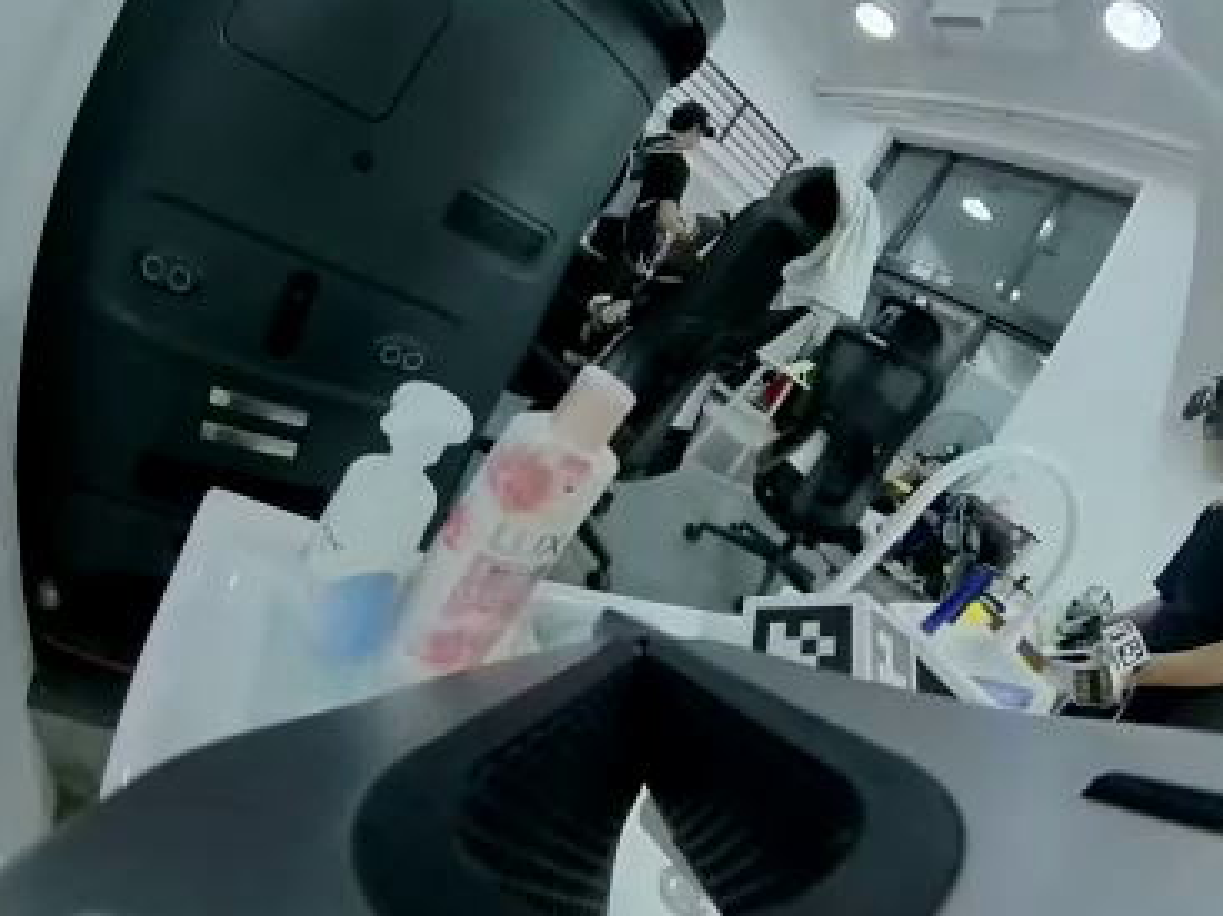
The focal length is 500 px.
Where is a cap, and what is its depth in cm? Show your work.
Location: (598, 404)
Edges: (566, 445), (615, 377)
Span in pixels = sqrt((615 - 566)**2 + (445 - 377)**2) = 84 px
Physical span ~ 3.9 cm
Distance = focal length * physical span / span in pixels = 500 * 3.9 / 84 = 23.2 cm
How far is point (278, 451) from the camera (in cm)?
44.1
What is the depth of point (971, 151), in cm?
500.1
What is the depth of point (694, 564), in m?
1.720
